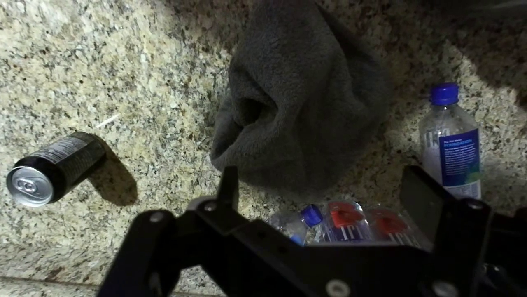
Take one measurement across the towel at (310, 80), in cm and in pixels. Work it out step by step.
True span: about 24.5 cm
Opposite edges: (266, 190), (336, 18)
Apparent span = sqrt((336 - 266)^2 + (190 - 18)^2) = 186 px
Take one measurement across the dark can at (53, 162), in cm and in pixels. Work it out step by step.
True span: about 6.5 cm
Opposite edges: (45, 146), (68, 192)
Apparent span = sqrt((68 - 45)^2 + (192 - 146)^2) = 51 px
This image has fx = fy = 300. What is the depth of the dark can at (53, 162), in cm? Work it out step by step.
Depth = focal length * true span / apparent span = 300 * 6.5 / 51 = 38.2 cm
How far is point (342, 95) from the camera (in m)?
0.364
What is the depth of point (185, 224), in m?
0.113
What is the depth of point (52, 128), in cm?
46.0
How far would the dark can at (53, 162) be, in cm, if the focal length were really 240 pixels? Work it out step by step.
Depth = focal length * true span / apparent span = 240 * 6.5 / 51 = 30.6 cm
